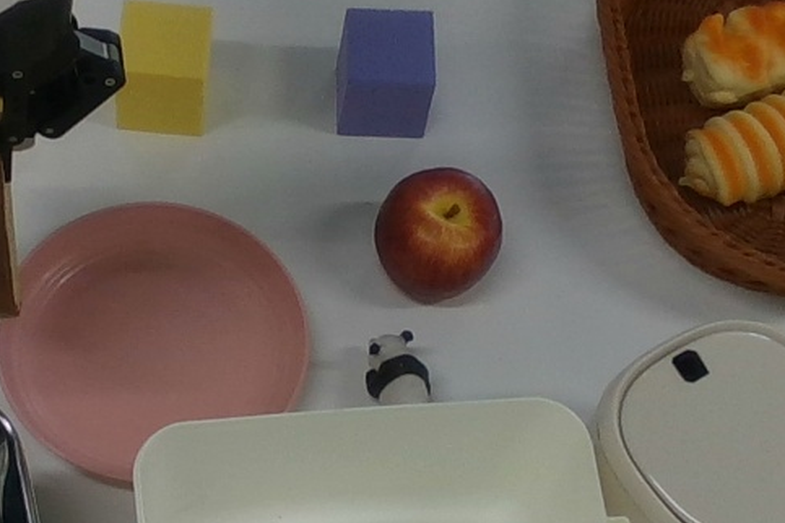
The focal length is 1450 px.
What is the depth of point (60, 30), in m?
0.634
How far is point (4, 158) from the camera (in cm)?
73.9
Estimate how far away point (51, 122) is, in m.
0.714
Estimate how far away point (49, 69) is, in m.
0.677
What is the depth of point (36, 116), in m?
0.717
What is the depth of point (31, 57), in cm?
63.1
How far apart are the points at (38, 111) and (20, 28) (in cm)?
10.9
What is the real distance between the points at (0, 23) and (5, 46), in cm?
1.5
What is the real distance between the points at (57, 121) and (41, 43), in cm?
8.8
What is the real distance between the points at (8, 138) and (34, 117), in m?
0.017
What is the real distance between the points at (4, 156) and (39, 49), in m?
0.115
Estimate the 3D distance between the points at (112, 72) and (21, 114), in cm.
4.9
